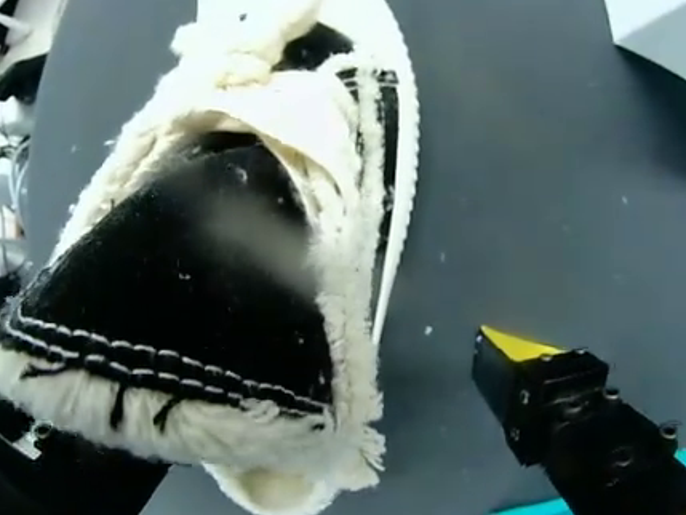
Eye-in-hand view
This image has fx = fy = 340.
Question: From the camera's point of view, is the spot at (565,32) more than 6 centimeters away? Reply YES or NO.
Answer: YES.

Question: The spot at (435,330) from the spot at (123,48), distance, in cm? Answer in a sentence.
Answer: The segment joining the spot at (435,330) and the spot at (123,48) has a length of 23.9 centimeters.

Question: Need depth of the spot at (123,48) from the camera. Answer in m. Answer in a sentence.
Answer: Looking through the camera, the spot at (123,48) is about 0.142 meters away.

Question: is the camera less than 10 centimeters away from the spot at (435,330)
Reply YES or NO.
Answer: NO.

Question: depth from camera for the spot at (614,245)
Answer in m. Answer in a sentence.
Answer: From the viewpoint of this photo, the spot at (614,245) is 0.152 meters away.

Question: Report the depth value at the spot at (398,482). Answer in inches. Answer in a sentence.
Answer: The distance between the lens and the spot at (398,482) is 7.3 inches.

